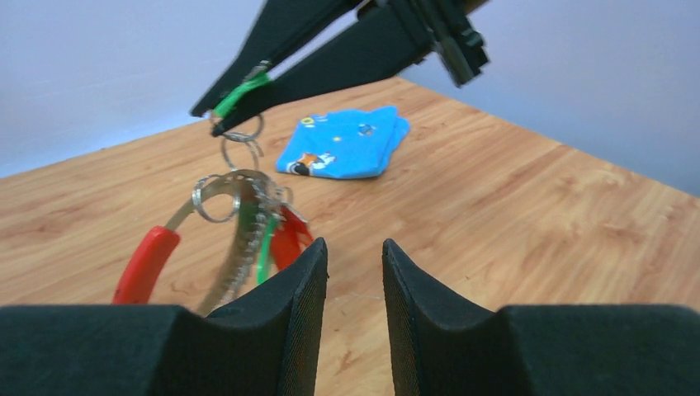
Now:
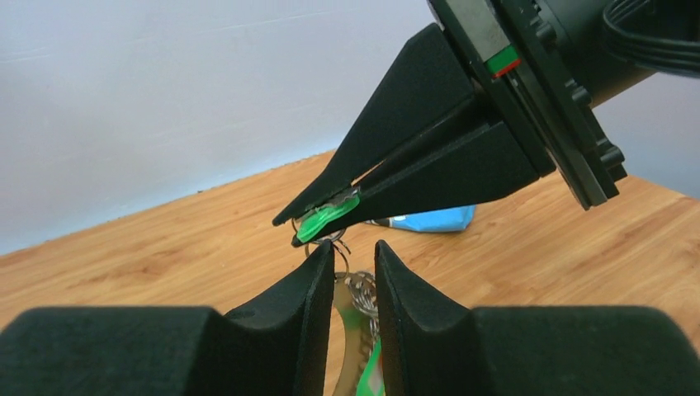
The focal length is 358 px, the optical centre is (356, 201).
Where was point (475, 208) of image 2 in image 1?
[391, 155]
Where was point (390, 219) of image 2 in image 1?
[310, 167]
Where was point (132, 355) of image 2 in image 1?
on the gripper
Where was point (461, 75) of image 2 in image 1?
moved
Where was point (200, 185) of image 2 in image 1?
[103, 141]
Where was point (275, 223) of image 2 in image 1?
moved
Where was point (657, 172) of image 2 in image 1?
[542, 125]
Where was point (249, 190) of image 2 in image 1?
[161, 145]
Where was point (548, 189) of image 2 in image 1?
[455, 139]
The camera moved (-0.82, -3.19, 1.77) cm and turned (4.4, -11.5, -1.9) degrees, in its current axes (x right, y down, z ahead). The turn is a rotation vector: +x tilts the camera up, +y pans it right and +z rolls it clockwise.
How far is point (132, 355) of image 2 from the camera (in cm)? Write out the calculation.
Match in image 1: it moves with the camera, so can't triangulate
Depth by eye ≈ 3.2 cm
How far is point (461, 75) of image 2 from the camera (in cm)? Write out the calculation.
Match in image 1: it moved, so can't triangulate
Depth by eye ≈ 9.1 cm
